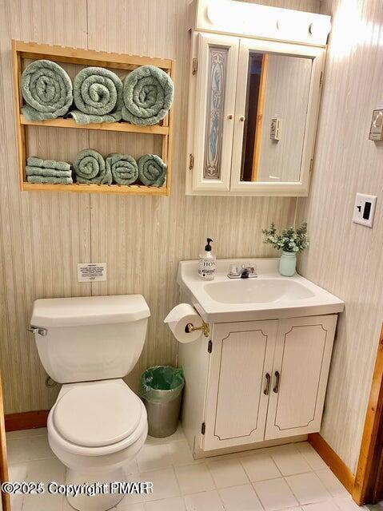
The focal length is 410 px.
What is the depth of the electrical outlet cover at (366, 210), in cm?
170.0
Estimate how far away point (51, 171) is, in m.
1.711
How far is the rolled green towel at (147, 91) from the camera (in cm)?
171.8
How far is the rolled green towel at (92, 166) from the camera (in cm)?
178.8
